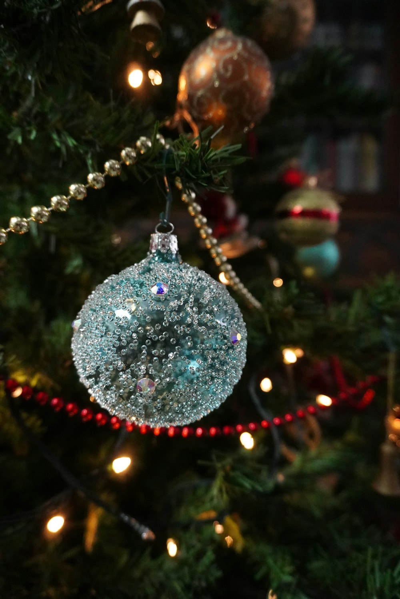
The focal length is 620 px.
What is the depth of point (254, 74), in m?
0.340
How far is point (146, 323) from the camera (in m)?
0.260
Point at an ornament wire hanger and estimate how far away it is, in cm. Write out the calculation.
Position in the image: (168, 195)
Edges: (168, 148), (169, 232)
Size in the image = √((169 − 168)² + (232 − 148)²) = 84 px
Physical size ≈ 3.9 cm
Distance = focal length × physical size ÷ size in the image = 620 × 3.9 ÷ 84 = 28.8 cm
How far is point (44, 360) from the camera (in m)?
0.337
